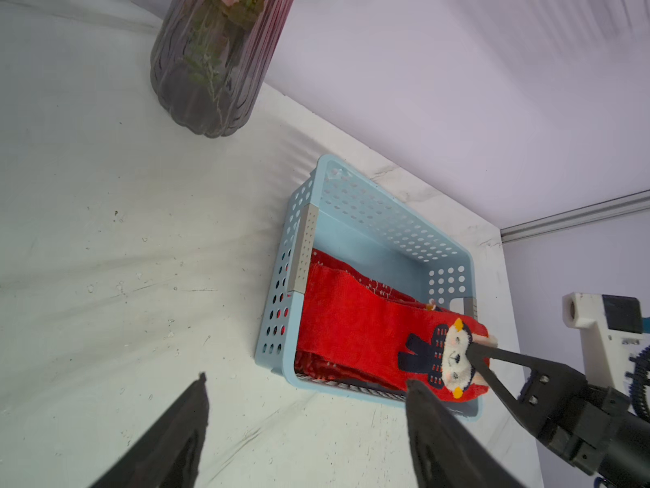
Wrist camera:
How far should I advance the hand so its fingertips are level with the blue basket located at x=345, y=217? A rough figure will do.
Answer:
roughly 0.29m
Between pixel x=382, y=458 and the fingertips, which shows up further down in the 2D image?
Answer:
pixel x=382, y=458
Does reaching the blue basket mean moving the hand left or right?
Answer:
right
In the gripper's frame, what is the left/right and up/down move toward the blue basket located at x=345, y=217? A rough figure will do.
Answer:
0.05m to the right / 0.06m down
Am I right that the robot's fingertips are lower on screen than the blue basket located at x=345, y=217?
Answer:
yes
